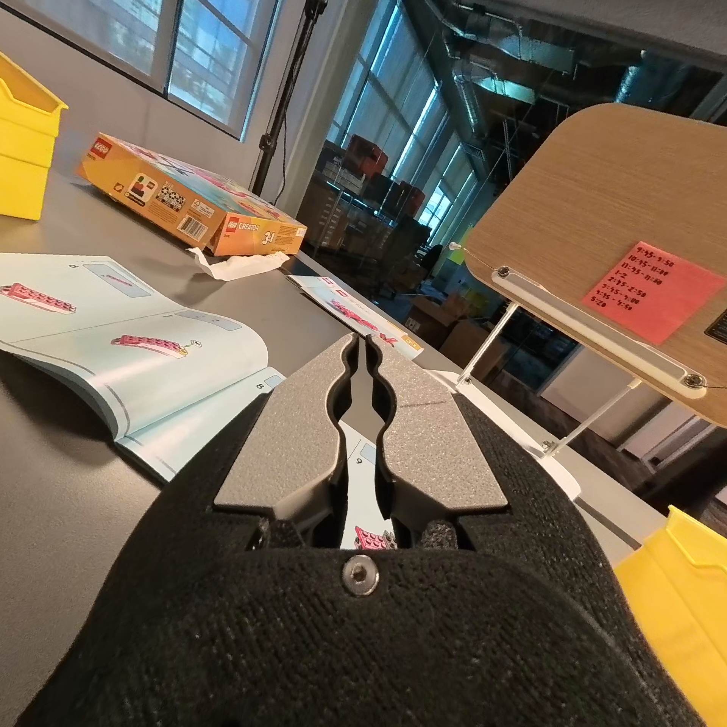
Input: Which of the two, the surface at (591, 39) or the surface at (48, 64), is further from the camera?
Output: The surface at (591, 39).
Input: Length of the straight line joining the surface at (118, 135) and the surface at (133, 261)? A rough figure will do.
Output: 10 ft.
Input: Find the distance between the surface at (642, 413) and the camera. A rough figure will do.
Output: 11 ft.
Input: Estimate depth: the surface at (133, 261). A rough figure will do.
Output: 1 ft.
